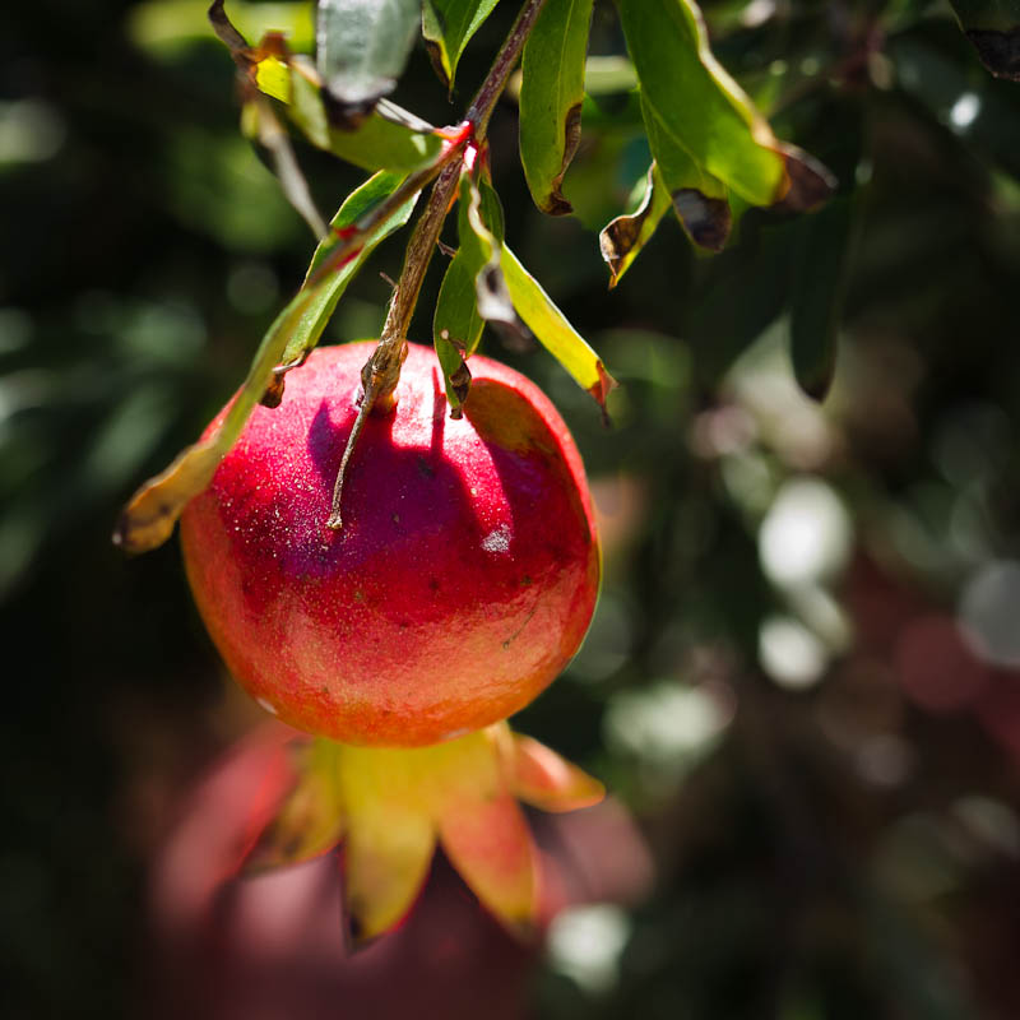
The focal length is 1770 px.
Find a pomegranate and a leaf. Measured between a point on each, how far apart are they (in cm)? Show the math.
Pomegranate: pixel (399, 557), depth ≈ 29.7 cm
Leaf: pixel (262, 372), depth ≈ 26.5 cm
Gap in the image plane ≈ 3.4 cm
Depth gap = 29.7 - 26.5 = 3.2 cm
Distance = √(gap in the image plane² + depth gap²) = √(3.4² + 3.2²) = 4.7 cm
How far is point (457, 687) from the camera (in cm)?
30.7
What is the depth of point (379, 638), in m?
0.300
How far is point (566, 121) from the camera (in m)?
0.308
